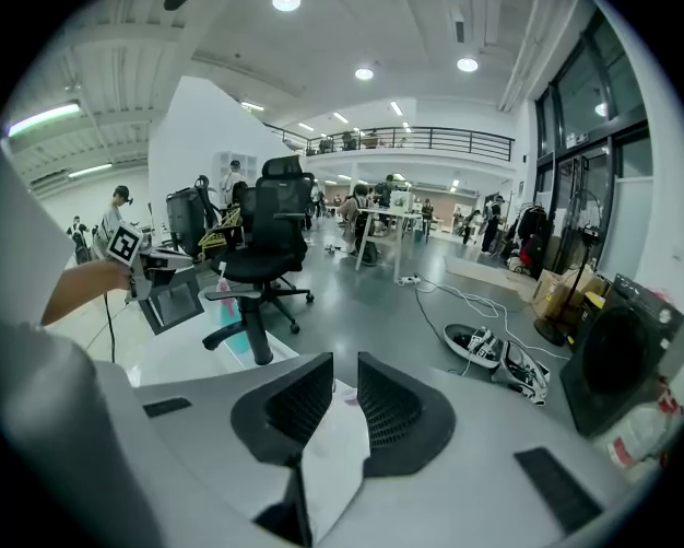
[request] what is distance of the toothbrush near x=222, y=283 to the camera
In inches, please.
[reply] About 10.9 in from the camera.
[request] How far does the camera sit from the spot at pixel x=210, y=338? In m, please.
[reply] The spot at pixel x=210, y=338 sits about 0.238 m away.
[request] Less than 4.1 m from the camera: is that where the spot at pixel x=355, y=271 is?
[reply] yes
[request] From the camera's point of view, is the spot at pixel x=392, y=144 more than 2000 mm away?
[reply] yes
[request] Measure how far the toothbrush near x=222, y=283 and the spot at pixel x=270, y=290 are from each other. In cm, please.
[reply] 96.3 cm
